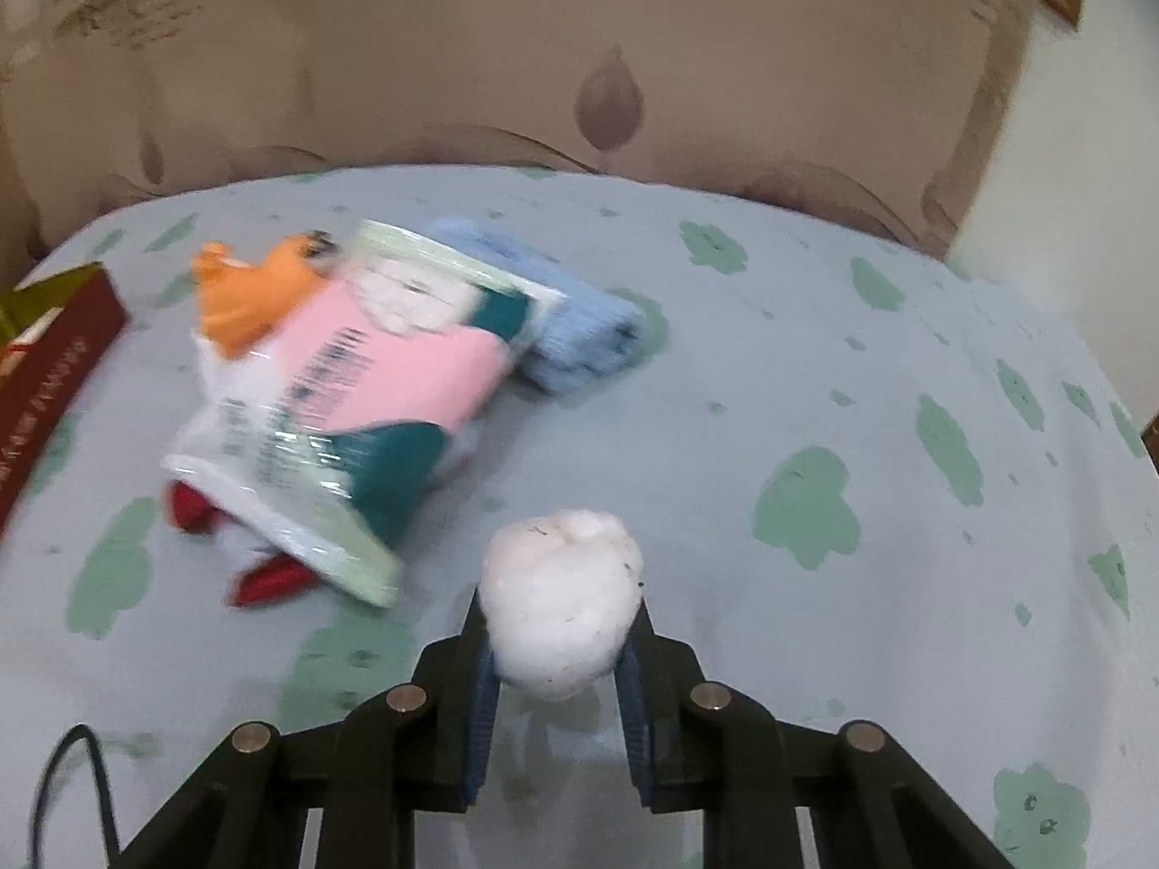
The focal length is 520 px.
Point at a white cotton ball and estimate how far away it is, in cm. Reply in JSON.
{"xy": [562, 577], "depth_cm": 9.8}
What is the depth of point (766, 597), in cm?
16.4
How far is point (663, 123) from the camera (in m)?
0.335
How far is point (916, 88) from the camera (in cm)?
23.6
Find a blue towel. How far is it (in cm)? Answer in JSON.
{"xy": [591, 337], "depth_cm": 20.3}
